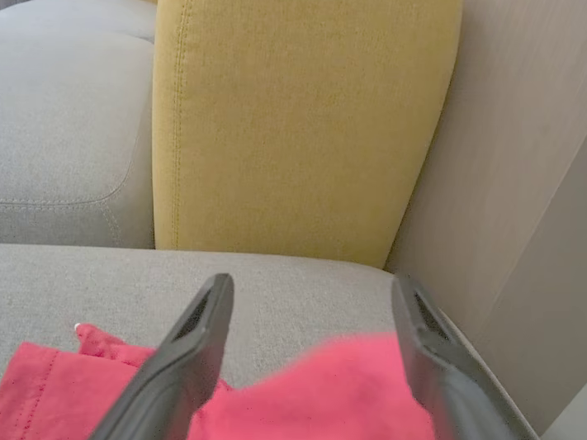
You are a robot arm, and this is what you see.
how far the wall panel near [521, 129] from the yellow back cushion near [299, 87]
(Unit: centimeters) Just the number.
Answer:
20.5
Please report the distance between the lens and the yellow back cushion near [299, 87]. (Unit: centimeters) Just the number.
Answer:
39.9
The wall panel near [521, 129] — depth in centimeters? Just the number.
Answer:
36.1
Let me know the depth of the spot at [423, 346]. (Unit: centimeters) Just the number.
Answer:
7.9
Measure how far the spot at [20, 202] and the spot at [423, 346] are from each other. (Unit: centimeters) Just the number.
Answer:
50.0
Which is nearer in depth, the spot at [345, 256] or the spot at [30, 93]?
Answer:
spot at [345, 256]
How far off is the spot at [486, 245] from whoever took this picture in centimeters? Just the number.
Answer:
39.2
